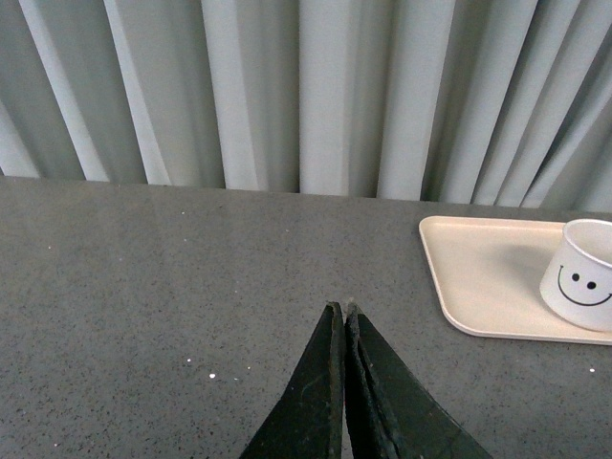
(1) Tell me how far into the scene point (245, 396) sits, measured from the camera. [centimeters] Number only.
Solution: 32.3
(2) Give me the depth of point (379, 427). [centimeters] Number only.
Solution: 6.6
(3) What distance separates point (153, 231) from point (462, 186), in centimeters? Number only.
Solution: 47.4
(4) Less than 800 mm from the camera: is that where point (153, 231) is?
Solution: yes
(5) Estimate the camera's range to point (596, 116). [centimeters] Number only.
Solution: 50.5
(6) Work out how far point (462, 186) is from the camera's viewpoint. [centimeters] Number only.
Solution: 60.4
